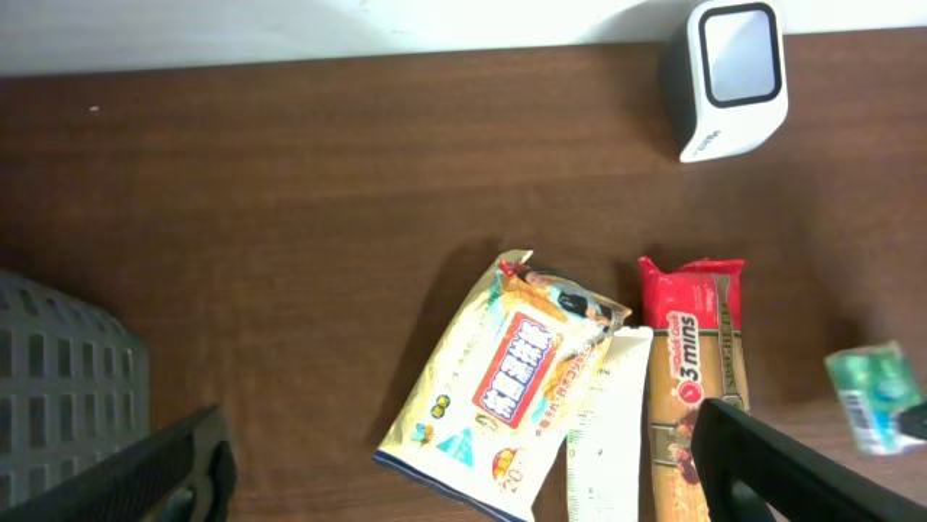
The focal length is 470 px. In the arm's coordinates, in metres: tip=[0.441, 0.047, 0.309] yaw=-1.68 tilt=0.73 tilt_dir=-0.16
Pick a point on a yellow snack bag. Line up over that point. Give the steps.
Yellow snack bag: pixel (478, 432)
Spot straight below the gripper: (446, 401)
Error right in the image ≈ 0.026 m
Error up in the image ≈ -0.023 m
Image right, in the arm's axes = (cos(yaw), sin(yaw)) = (cos(-1.68), sin(-1.68)) = (-0.109, -0.994)
Image up, in the arm's axes = (-sin(yaw), cos(yaw)) = (0.994, -0.109)
Move = error right × image right + error up × image up = 0.026 × (-0.109, -0.994) + (-0.023) × (0.994, -0.109) = (-0.026, -0.023) m
New position = tip + move = (0.441, 0.047) + (-0.026, -0.023) = (0.415, 0.024) m
Length of the move = √((-0.026)² + (-0.023)²) = 0.035 m
Lined up before moving (within 0.02 m)? 0.035 ≥ 0.02, so no
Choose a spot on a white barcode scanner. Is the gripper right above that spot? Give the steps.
White barcode scanner: pixel (722, 64)
Spot straight below the gripper: (446, 401)
Error right in the image ≈ 0.236 m
Error up in the image ≈ 0.286 m
Image right, in the arm's axes = (cos(yaw), sin(yaw)) = (cos(-1.68), sin(-1.68)) = (-0.109, -0.994)
Image up, in the arm's axes = (-sin(yaw), cos(yaw)) = (0.994, -0.109)
Move = error right × image right + error up × image up = 0.236 × (-0.109, -0.994) + 0.286 × (0.994, -0.109) = (0.259, -0.266) m
New position = tip + move = (0.441, 0.047) + (0.259, -0.266) = (0.700, -0.219) m
Length of the move = √(0.259² + (-0.266)²) = 0.371 m
Lined up (within 0.02 m)? 0.371 ≥ 0.02, so no
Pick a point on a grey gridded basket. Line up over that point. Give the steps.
Grey gridded basket: pixel (73, 355)
Spot straight below the gripper: (446, 401)
Error right in the image ≈ -0.242 m
Error up in the image ≈ 0.027 m
Image right, in the arm's axes = (cos(yaw), sin(yaw)) = (cos(-1.68), sin(-1.68)) = (-0.109, -0.994)
Image up, in the arm's axes = (-sin(yaw), cos(yaw)) = (0.994, -0.109)
Move = error right × image right + error up × image up = -0.242 × (-0.109, -0.994) + 0.027 × (0.994, -0.109) = (0.053, 0.238) m
New position = tip + move = (0.441, 0.047) + (0.053, 0.238) = (0.494, 0.285) m
Length of the move = √(0.053² + 0.238²) = 0.244 m
Lined up before moving (within 0.02 m)? 0.244 ≥ 0.02, so no
